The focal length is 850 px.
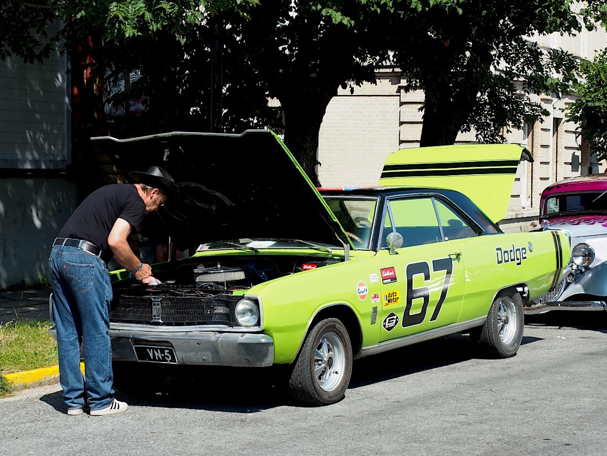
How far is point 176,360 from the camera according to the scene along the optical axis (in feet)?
19.6

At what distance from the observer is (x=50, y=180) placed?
14.2 meters

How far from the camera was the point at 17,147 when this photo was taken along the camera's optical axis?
13742mm

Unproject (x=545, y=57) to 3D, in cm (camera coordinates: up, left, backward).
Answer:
(448, -638, -2231)

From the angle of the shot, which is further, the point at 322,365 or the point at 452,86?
the point at 452,86

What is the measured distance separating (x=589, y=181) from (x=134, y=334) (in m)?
7.21

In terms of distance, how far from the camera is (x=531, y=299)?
853cm

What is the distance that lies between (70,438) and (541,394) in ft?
11.7

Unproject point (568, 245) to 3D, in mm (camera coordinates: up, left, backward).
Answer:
(-192, -2871, -9188)

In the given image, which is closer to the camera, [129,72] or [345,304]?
[345,304]

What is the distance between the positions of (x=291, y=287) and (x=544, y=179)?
21.6m

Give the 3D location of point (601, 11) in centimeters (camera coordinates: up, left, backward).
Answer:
(336, -465, -1320)

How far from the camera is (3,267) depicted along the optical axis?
13.3 metres

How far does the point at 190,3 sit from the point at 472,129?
13082 mm

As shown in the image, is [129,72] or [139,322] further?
[129,72]

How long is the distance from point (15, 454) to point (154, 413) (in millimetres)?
1226

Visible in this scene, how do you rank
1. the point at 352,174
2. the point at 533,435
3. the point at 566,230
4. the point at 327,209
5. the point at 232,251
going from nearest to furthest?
1. the point at 533,435
2. the point at 327,209
3. the point at 232,251
4. the point at 566,230
5. the point at 352,174

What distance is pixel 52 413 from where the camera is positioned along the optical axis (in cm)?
624

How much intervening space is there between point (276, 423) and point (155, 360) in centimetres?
99

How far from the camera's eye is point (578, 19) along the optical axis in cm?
2605

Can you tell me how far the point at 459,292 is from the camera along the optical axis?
747 centimetres

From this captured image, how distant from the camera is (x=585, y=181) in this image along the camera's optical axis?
440 inches

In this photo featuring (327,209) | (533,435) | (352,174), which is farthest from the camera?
(352,174)
